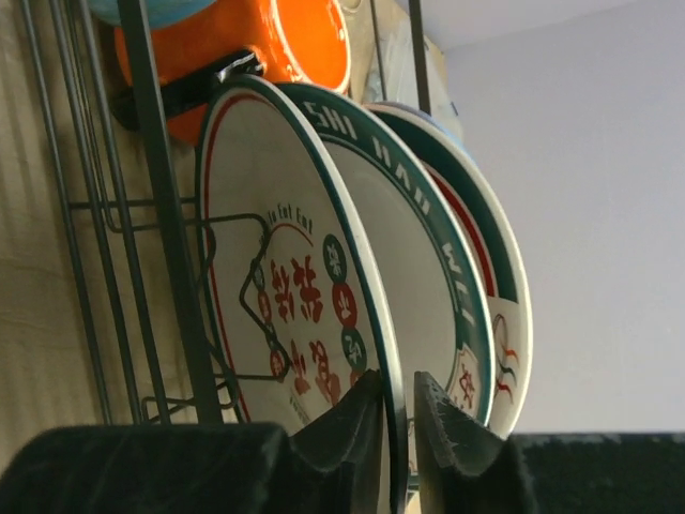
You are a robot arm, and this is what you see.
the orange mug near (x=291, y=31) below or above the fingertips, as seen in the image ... Above.
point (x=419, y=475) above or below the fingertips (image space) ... Below.
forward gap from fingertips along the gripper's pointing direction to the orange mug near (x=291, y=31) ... 14.9 centimetres.
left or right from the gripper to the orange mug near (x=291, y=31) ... Left.
